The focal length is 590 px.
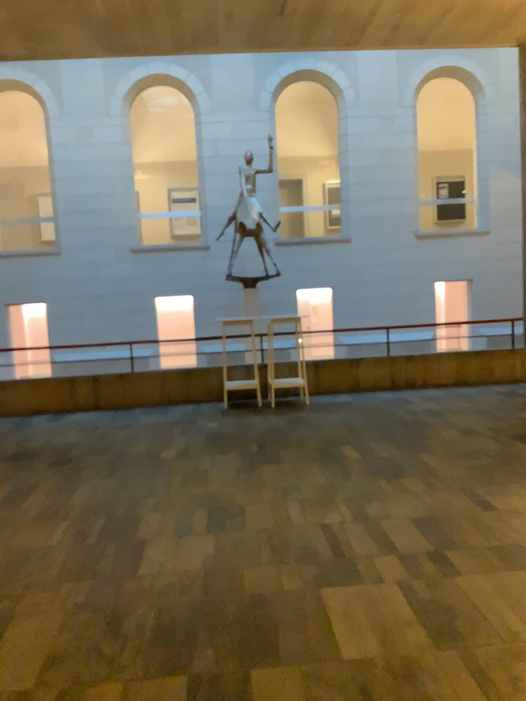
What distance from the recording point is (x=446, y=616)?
2711mm

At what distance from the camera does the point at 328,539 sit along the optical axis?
3.57 meters

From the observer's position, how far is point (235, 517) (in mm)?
3965

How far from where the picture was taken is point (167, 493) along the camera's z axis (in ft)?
14.7

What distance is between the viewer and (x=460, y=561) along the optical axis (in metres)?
3.23

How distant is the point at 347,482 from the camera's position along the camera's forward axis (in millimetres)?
4551

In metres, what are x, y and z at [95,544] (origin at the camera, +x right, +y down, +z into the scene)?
(-1.03, 1.25, 3.63)

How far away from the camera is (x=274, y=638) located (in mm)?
2605

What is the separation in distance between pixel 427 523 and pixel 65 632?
2.22 metres

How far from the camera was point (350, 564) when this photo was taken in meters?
3.25

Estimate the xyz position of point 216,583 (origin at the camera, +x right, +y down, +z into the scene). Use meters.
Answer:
(-0.24, 1.27, 3.09)

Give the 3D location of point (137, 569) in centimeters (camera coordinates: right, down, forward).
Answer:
(-70, 127, 329)

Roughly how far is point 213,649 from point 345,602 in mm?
689

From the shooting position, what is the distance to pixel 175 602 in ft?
9.59
